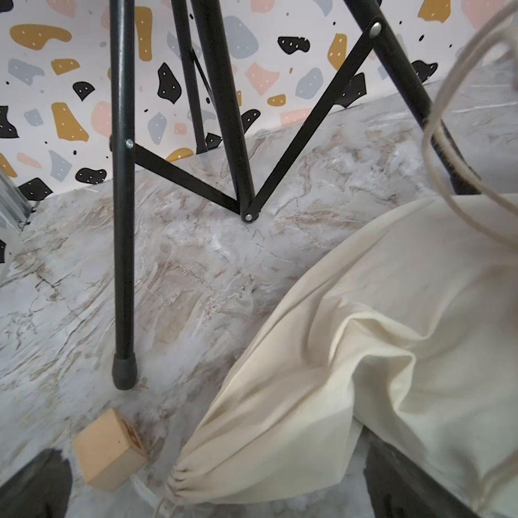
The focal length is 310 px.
What's the approach-axis offset to the wooden cube at pixel <108, 455> from the fingertips?
(1) 239 millimeters
(2) 113 millimeters
(3) 53 millimeters
Answer: (3) 53 millimeters
The wooden cube at pixel <108, 455>, left or right of the fingertips, and how much?
(1) 62 millimeters to the left
(2) 62 millimeters to the right
Answer: (1) 62 millimeters to the left
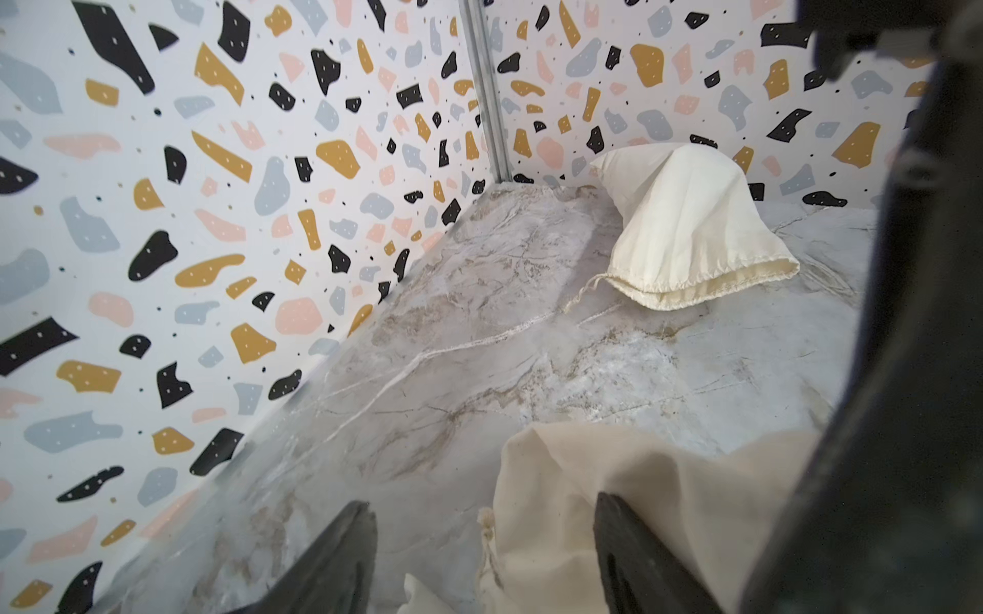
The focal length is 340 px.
What's the approach-axis offset to the open sack at pixel <686, 234> from the fingertips?
(1) 317 millimeters
(2) 668 millimeters
Answer: (1) 317 millimeters
The open sack at pixel <686, 234>, left or right of the fingertips, and how much?
(1) 223 millimeters to the left
(2) 223 millimeters to the right
Answer: (2) 223 millimeters to the right
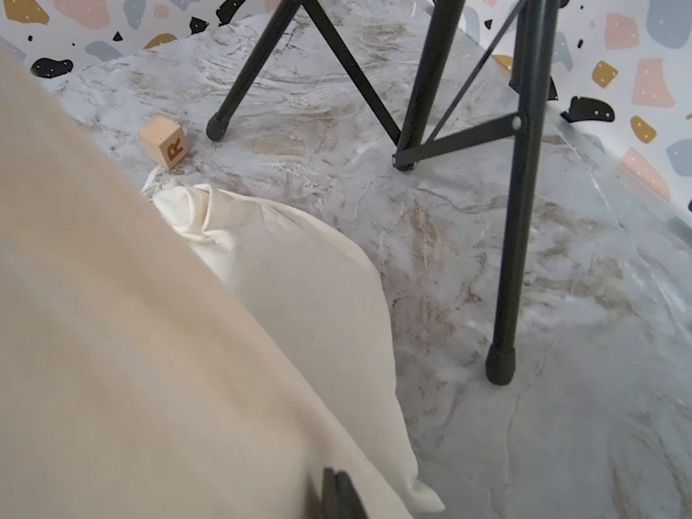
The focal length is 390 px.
What's the approach-axis offset to the lettered block at pixel <164, 141> from the fingertips?
(1) 635 millimeters
(2) 301 millimeters
Answer: (2) 301 millimeters
The lettered block at pixel <164, 141>, left or right of the fingertips, and how much?
(1) 133 millimeters to the right
(2) 133 millimeters to the left
Answer: (2) 133 millimeters to the left
